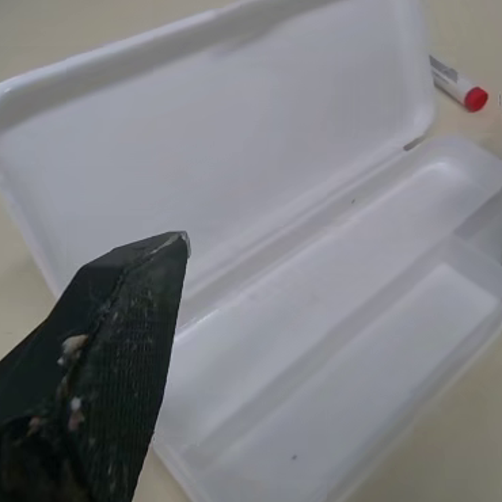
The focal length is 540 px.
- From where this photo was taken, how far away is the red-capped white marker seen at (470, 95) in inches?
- 12.7 inches
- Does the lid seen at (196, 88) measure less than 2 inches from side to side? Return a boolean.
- false
